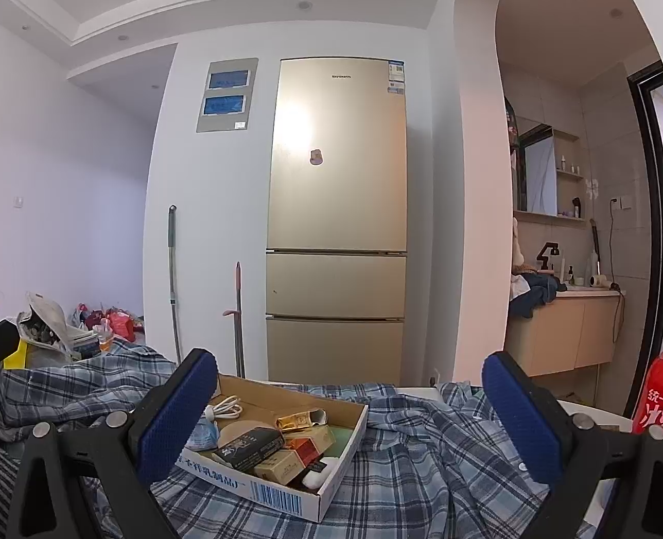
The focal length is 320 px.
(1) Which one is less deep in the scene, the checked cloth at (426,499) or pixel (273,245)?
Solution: checked cloth at (426,499)
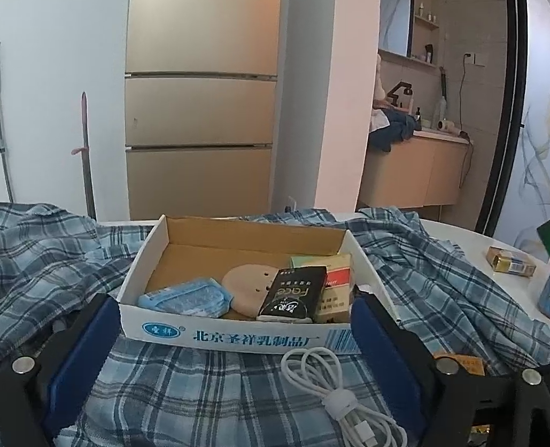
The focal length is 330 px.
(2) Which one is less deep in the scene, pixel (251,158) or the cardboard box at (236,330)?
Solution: cardboard box at (236,330)
